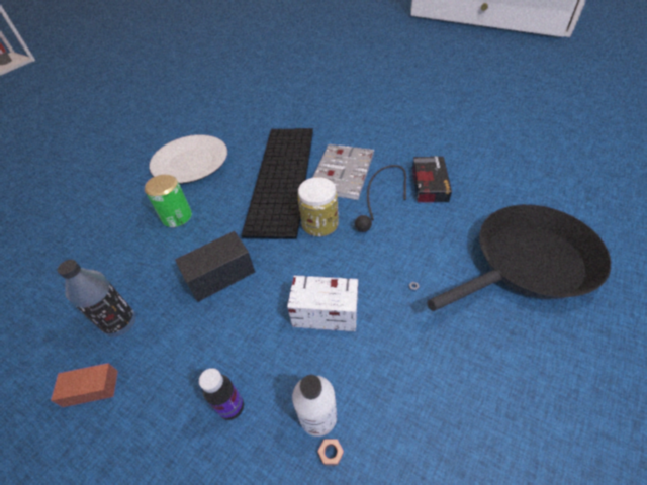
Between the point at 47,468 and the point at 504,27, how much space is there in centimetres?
190.2

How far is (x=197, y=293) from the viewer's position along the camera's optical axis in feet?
2.486

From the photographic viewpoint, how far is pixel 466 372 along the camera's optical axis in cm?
64.9

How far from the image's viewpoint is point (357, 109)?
3.995 feet

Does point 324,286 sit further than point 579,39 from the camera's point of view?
No

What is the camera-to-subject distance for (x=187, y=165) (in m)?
1.075

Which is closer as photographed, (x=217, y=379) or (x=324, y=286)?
(x=217, y=379)

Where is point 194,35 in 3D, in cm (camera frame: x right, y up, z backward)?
(-57.9, 92.9, -170.9)

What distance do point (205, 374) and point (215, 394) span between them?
33 mm

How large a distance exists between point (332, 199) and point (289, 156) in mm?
310

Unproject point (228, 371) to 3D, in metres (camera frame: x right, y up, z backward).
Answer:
(-0.168, -0.229, -0.676)

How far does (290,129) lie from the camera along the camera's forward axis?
113.6 cm

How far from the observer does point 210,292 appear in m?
0.778

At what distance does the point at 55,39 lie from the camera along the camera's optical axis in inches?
70.26

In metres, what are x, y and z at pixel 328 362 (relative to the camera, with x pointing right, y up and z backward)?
(0.008, -0.213, -0.676)

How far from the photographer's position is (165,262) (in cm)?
85.1

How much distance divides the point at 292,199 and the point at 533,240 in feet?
1.805

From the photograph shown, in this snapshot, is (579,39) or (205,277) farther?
(579,39)

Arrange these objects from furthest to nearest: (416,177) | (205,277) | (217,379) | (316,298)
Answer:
(416,177)
(205,277)
(316,298)
(217,379)

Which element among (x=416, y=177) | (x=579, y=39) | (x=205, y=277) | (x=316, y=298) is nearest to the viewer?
(x=316, y=298)

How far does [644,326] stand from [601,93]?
33.54 inches

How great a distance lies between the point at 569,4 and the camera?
135.7 centimetres

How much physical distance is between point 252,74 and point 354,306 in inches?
43.83
